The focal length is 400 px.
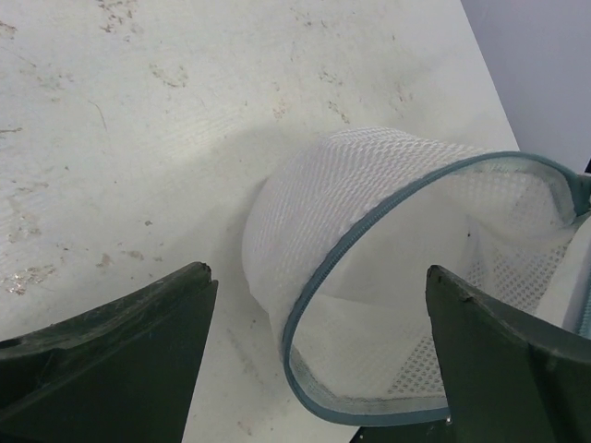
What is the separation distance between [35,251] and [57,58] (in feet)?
0.361

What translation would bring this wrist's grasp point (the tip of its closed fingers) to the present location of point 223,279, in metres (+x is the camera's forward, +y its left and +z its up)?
(0.123, 0.056, -0.020)

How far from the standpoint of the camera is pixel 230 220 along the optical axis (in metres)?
0.284

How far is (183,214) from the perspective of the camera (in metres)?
0.264

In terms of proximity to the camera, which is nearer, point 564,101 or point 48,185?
point 48,185

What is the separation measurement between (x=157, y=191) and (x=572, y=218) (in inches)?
8.99

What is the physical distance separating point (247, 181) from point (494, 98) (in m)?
0.476

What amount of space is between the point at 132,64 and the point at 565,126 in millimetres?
636

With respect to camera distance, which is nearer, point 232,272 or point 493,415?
point 493,415

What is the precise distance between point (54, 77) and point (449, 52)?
47.3cm

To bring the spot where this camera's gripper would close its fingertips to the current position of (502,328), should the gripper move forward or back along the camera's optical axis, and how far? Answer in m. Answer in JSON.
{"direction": "back", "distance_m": 0.068}

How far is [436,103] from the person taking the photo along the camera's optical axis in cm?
48.1

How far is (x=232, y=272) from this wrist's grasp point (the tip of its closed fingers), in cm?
13.9

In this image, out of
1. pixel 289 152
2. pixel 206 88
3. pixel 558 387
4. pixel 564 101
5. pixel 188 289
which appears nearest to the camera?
pixel 558 387

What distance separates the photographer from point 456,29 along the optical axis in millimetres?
550

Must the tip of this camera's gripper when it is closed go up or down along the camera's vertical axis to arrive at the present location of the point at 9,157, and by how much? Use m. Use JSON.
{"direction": "up", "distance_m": 0.051}

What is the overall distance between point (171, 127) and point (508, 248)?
0.218 metres

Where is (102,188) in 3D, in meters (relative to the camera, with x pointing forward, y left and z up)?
(0.239, 0.110, 0.019)

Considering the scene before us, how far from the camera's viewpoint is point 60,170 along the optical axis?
228 millimetres

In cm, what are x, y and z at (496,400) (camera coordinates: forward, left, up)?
(7.9, -4.2, -3.8)

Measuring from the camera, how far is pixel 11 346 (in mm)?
79

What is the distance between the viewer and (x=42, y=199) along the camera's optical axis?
22.1 cm

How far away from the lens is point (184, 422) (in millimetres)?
124

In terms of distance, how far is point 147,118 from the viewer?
0.262 metres

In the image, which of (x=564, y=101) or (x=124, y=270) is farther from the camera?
(x=564, y=101)

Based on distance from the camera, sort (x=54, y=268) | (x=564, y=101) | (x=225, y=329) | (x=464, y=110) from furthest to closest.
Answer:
(x=564, y=101)
(x=464, y=110)
(x=225, y=329)
(x=54, y=268)

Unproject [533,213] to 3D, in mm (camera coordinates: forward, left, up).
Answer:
(174, -110, 4)
